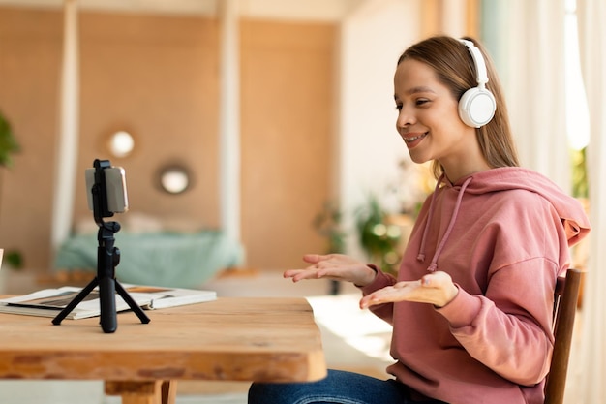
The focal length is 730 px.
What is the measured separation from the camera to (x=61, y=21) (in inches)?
304

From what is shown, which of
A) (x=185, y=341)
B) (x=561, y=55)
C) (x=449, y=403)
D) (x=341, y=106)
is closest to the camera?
(x=185, y=341)

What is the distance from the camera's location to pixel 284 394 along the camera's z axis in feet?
4.43

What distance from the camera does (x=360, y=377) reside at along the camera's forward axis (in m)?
1.47

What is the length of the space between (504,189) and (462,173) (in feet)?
0.52

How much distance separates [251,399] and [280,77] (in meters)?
6.95

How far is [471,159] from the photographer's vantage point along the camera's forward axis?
1.54 metres

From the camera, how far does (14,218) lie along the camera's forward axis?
25.0 ft

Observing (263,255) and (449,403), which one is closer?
(449,403)

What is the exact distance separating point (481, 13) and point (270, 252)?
385 centimetres

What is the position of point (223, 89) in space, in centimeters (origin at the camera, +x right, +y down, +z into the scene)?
(-72, -101, 655)

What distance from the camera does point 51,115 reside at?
304 inches

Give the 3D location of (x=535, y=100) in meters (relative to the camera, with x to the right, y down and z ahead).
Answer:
(1.00, -0.44, 3.14)

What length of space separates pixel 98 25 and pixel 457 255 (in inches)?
281

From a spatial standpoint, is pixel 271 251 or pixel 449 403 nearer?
pixel 449 403

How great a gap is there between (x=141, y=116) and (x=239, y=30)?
1438 millimetres

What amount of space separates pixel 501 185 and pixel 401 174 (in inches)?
214

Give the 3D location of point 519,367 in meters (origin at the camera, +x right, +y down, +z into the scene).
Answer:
(0.37, 0.29, 1.26)

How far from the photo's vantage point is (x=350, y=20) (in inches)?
286

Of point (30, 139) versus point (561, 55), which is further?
point (30, 139)

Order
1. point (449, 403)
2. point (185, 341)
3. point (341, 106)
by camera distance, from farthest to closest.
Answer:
point (341, 106)
point (449, 403)
point (185, 341)

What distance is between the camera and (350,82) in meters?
7.27

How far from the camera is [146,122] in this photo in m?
7.91
